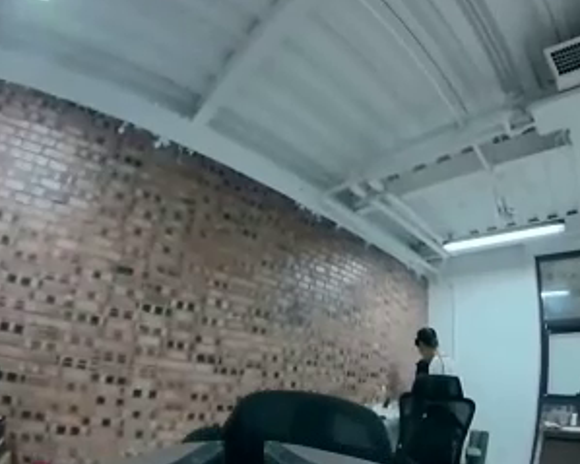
Please tell me the depth of point (127, 391) as seen from the camera. Round it.
Answer:
163 cm
Point (414, 245) to point (301, 329), how far? Round it.
Answer:
365 cm
560 cm — is point (301, 329) closer than that to the camera? Answer yes or no.
Answer:
yes
For this image, determine the depth of point (33, 129). Round it.
Answer:
167 cm
At what distance from the camera does point (253, 257) appear? Round it.
Answer:
279 cm
Which of point (214, 82) or point (414, 245) is the shorter distance from the camera?
Answer:
point (214, 82)
